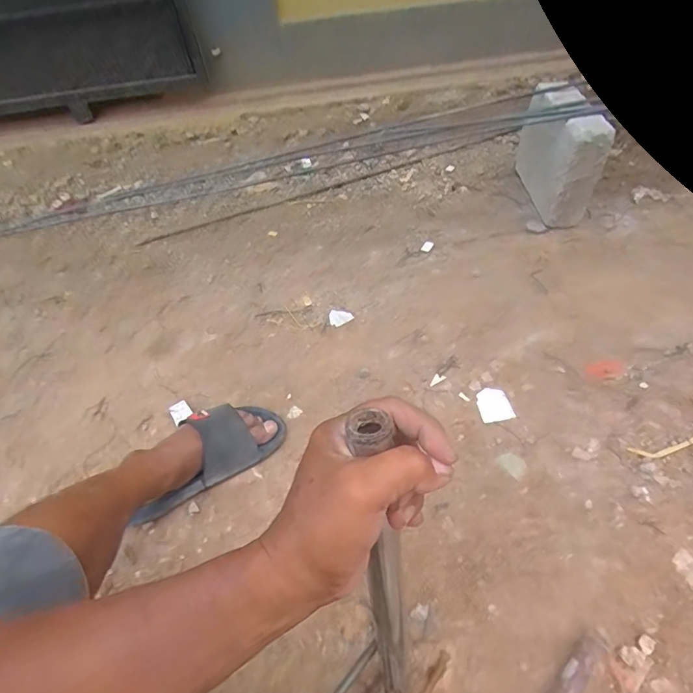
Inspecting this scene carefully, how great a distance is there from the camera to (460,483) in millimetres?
653

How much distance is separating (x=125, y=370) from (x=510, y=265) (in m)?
0.763

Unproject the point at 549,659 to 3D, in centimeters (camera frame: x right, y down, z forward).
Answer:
(22.0, 33.9, 50.8)

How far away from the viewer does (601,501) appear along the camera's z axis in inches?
24.45

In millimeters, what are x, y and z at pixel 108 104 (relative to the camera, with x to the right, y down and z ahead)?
(-710, -722, 1401)

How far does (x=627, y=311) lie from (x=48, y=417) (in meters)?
1.019

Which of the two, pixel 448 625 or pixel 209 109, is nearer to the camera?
pixel 448 625

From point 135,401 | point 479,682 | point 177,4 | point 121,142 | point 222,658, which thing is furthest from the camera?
point 121,142

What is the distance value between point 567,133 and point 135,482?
0.919m

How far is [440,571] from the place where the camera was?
0.584 metres

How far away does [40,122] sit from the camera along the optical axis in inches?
54.59

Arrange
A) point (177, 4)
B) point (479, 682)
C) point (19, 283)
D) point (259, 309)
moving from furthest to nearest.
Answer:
point (177, 4) > point (19, 283) > point (259, 309) > point (479, 682)

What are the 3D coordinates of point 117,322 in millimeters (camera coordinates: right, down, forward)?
(-463, -49, 948)

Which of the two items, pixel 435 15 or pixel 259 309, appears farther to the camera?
pixel 435 15

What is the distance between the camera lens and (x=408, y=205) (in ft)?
3.634

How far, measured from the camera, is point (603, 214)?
3.318 feet

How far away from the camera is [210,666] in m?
0.226

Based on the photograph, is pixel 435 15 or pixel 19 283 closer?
pixel 19 283

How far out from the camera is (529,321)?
32.87 inches

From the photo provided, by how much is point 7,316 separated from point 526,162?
1.192 metres

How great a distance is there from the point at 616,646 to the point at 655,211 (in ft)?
2.845

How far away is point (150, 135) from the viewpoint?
139.8 centimetres

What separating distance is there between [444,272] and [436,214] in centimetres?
20.5
